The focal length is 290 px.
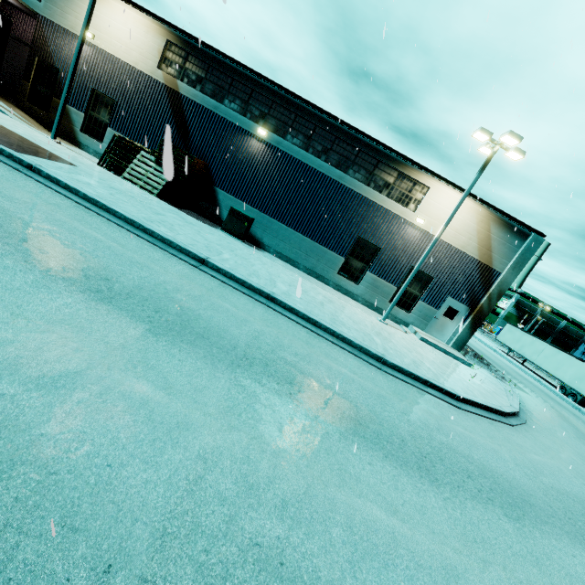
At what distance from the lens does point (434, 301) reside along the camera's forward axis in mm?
17047

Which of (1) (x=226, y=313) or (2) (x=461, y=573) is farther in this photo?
(1) (x=226, y=313)

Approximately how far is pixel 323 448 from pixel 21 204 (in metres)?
8.31

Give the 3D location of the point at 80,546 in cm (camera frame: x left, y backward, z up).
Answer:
(154, -212, -184)

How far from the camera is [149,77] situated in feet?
52.3

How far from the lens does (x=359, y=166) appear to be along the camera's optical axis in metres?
16.0

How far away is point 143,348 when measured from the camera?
436 centimetres

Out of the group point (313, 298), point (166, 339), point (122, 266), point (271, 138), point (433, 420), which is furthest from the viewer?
point (271, 138)

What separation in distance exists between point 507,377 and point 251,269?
2177 centimetres

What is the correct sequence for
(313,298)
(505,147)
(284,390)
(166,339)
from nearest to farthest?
(166,339) < (284,390) < (313,298) < (505,147)

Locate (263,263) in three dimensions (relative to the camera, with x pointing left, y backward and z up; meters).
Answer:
(1.26, -12.75, 1.26)

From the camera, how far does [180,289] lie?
6.87 meters

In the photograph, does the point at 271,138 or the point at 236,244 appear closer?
the point at 236,244

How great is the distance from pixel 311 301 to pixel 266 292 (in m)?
2.48

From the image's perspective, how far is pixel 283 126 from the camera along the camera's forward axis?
1595 cm

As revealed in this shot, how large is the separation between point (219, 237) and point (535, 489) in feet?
43.0

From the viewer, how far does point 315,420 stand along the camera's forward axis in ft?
16.2

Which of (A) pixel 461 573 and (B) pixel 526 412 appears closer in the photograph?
(A) pixel 461 573

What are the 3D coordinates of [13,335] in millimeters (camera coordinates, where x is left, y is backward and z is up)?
(3284, -3439, -511)

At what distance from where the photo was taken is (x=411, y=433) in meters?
6.29

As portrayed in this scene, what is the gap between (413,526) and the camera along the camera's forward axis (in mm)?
3934

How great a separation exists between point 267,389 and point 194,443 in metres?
1.80

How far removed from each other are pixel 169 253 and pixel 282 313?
3.81 metres
